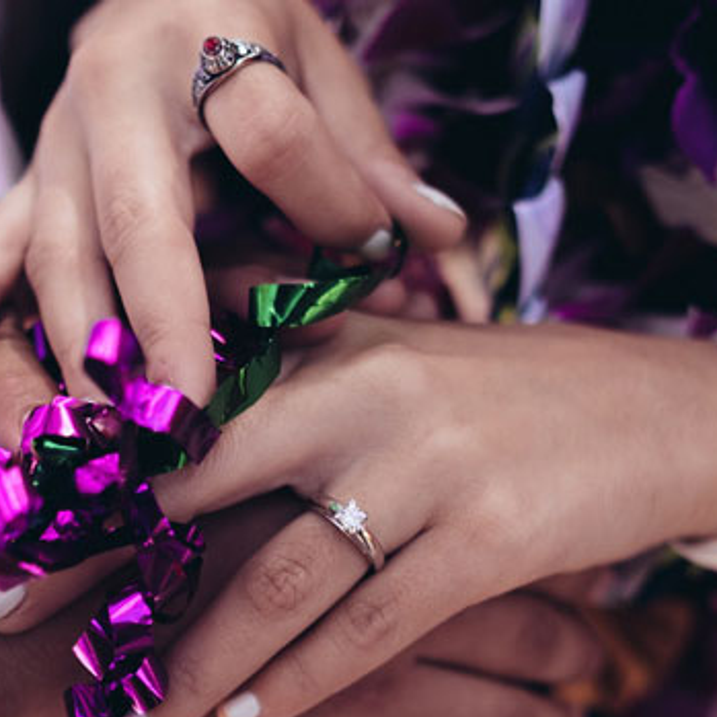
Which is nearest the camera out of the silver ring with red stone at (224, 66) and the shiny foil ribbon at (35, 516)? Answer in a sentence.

Out of the silver ring with red stone at (224, 66) and the shiny foil ribbon at (35, 516), closest to the camera is the shiny foil ribbon.

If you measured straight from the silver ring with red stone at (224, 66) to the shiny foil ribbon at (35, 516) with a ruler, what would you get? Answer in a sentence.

The segment joining the silver ring with red stone at (224, 66) and the shiny foil ribbon at (35, 516) has a length of 12.5cm.

